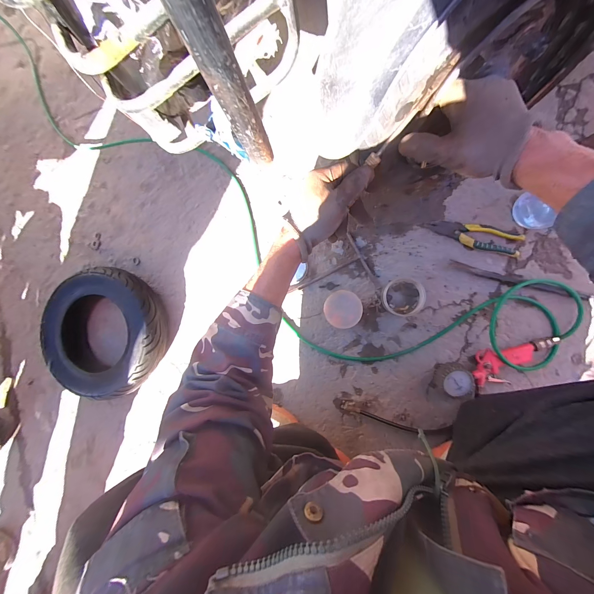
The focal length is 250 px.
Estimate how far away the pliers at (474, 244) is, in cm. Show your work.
Edge pixels: (427, 223), (522, 241)
Real size parallel to the image plane ≈ 21.1 cm
Apparent size = √((522 − 427)² + (241 − 223)²) = 97 px
Distance = focal length × real size ÷ apparent size = 250 × 21.1 ÷ 97 = 54.4 cm
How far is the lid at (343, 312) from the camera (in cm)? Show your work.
Edge pixels: (323, 309), (363, 309)
Real size parallel to the image plane ≈ 8.8 cm
Apparent size = 363 − 323 = 40 px
Distance = focal length × real size ÷ apparent size = 250 × 8.8 ÷ 40 = 55.0 cm
